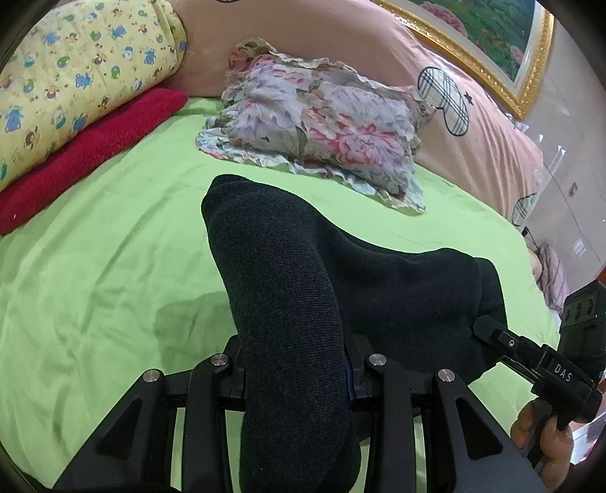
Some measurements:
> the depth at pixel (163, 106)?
About 14.0 inches
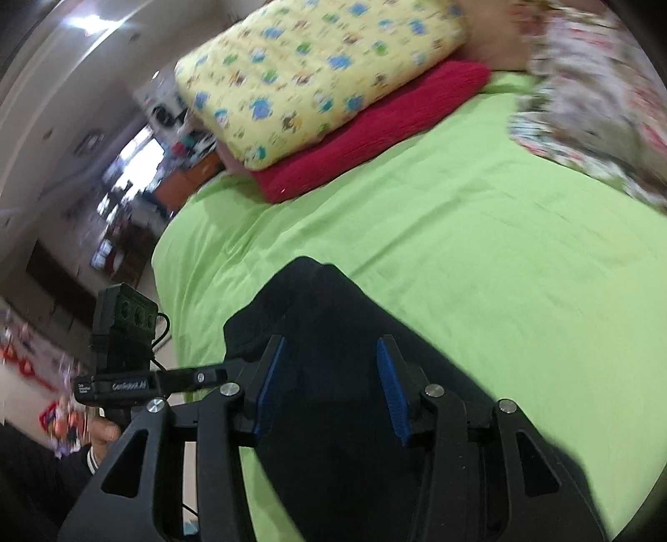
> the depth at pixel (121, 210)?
About 126.1 inches
